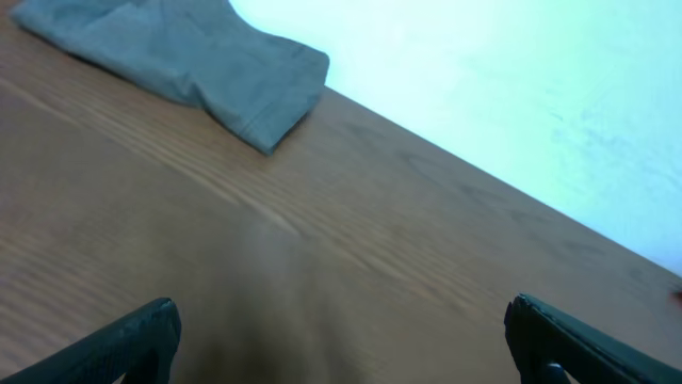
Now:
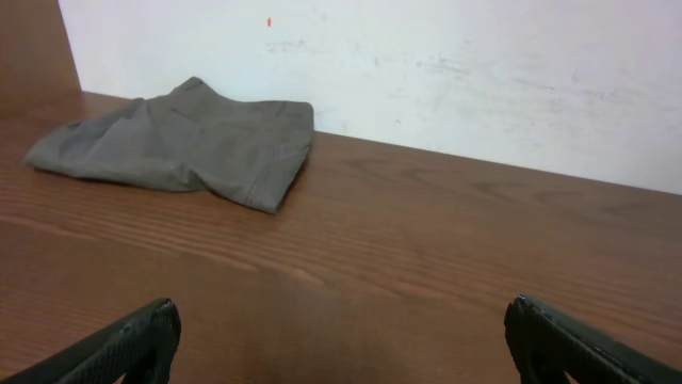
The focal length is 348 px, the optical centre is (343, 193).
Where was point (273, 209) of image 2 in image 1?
[268, 150]
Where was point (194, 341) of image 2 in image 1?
[162, 255]
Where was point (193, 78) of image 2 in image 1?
out of view
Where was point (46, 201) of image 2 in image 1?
[26, 65]
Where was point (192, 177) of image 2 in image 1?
[193, 91]
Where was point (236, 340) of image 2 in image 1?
[203, 265]
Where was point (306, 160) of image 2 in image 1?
[309, 111]
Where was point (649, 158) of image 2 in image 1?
[618, 210]
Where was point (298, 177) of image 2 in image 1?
[298, 126]
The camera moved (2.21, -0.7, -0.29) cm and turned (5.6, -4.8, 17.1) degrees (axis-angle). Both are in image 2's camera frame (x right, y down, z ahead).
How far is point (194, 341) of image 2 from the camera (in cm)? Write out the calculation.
Same point in image 1: (162, 255)
Lens distortion: small
Without the rotation = (162, 255) rotated by (-5.6, 4.8, -17.1) degrees = (223, 334)
Parallax in x = 223 - 194 = 29 px
Pixels from centre = 223 - 343 = -120 px
Depth = (focal length * move right - pixels from centre * move ahead) / parallax = (348 * 2.21 - (-120) * (-0.29)) / 29 = (769.08 - 34.8) / 29 = 734.28 / 29 = 25.3 cm
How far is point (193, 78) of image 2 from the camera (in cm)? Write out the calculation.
Same point in image 1: out of view, so can't triangulate
Estimated depth ≈ 54.3 cm
